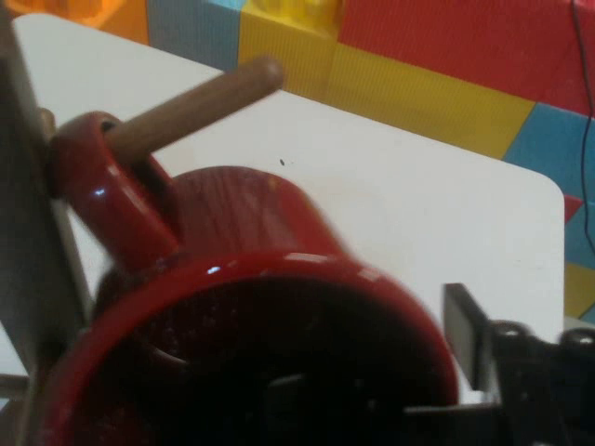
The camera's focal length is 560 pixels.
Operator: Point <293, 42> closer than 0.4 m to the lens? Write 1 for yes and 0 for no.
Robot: 0
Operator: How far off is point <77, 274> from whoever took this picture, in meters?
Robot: 0.167 m
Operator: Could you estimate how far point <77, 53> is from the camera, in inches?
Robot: 22.7 in
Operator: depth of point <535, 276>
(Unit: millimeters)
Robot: 499 mm
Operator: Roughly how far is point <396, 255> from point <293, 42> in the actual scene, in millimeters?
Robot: 485 mm
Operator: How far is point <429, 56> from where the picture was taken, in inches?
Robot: 32.1 in
